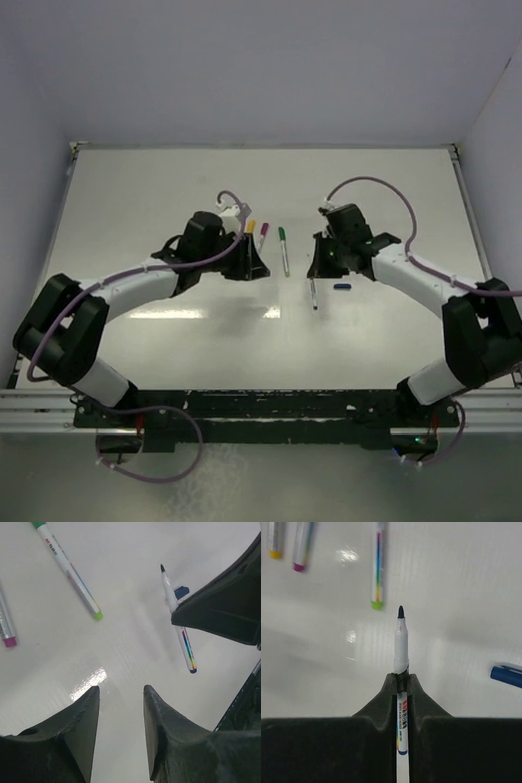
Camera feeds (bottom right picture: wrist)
d(the dark blue cap at <517, 678>, the blue-tipped pen at <400, 644>):
11cm
the dark blue cap at <517, 678> range from camera:
17cm
lens-to-point at <501, 599> distance:
16cm
line length the point at <464, 532> to the point at <376, 582>:
8cm
nearest to cam (the blue-tipped pen at <400, 644>|the point at <474, 543>):
the blue-tipped pen at <400, 644>
the point at <504, 704> to the point at <474, 543> straight line:
14cm
distance from the point at <495, 547> to the point at <501, 599>:
4cm
farther target (the point at <376, 582>, the point at <495, 547>):
the point at <376, 582>
